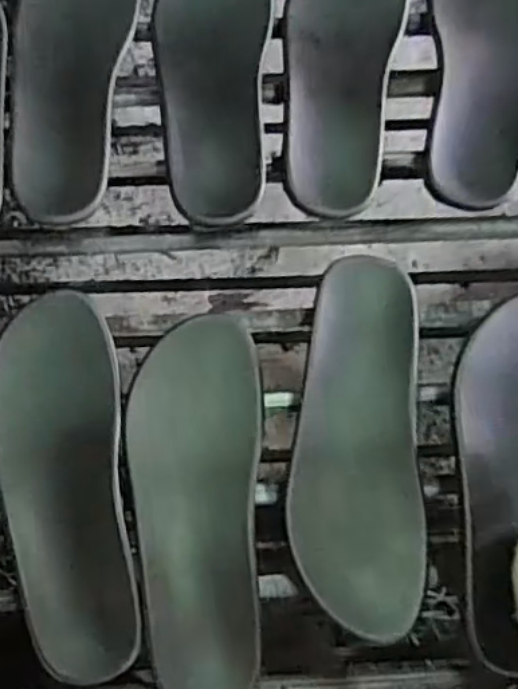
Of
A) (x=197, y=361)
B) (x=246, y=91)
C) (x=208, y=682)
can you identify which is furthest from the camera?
(x=246, y=91)

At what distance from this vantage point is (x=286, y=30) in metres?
0.635

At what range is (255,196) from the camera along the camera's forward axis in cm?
57.8

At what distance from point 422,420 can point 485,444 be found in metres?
0.052

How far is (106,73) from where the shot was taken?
0.592 metres

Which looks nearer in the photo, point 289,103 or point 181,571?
point 181,571

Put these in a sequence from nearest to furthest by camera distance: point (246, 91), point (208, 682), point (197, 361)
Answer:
point (208, 682) → point (197, 361) → point (246, 91)

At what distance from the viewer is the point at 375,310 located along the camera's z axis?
54.0 centimetres

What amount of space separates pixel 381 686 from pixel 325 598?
0.071m

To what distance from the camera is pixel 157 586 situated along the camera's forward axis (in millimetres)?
486

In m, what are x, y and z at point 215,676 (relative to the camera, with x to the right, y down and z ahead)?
(-0.029, 0.213, 0.477)

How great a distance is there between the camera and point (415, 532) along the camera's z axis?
1.743 feet

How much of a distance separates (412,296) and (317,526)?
7.02 inches

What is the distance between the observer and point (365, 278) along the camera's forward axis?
54.8cm

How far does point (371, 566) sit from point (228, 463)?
0.384 ft

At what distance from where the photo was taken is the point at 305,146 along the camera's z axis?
1.956 ft

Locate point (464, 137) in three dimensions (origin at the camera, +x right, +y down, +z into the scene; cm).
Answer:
(15.8, -16.1, 62.4)

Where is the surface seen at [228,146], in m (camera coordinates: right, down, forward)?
(-0.025, -0.149, 0.582)

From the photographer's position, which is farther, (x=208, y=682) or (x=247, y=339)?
(x=247, y=339)

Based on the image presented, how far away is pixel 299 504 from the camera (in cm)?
52.0

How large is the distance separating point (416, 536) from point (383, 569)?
34 mm

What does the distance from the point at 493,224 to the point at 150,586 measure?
38.5cm

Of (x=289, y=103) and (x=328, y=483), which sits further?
(x=289, y=103)
